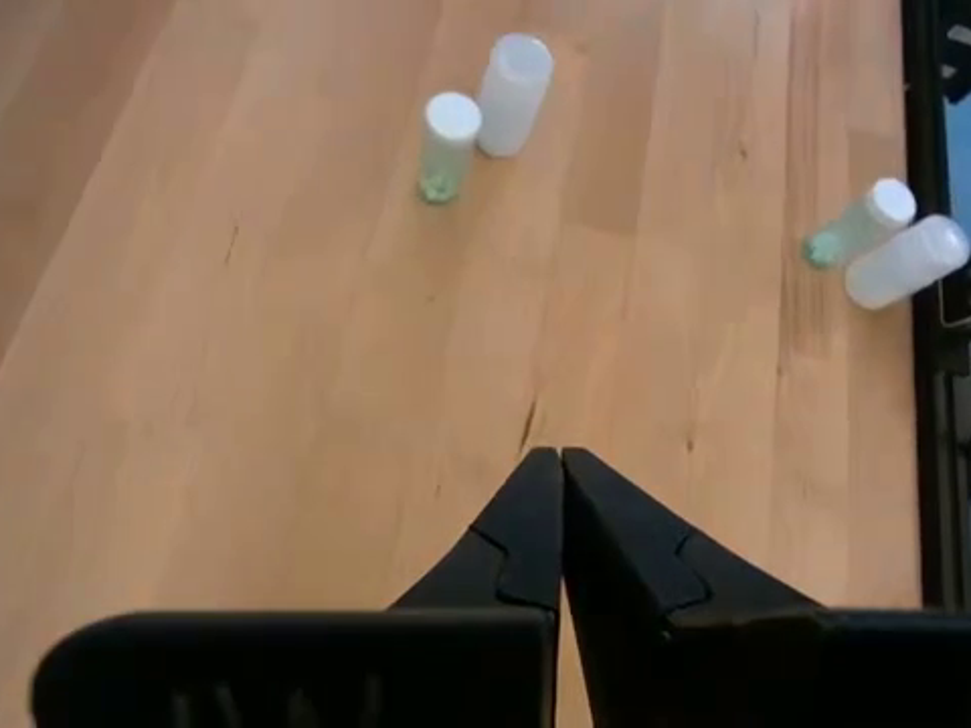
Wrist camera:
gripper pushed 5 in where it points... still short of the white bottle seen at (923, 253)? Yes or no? Yes
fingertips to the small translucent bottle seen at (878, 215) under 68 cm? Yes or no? Yes
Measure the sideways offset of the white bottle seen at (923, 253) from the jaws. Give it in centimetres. Right by 22.0 cm
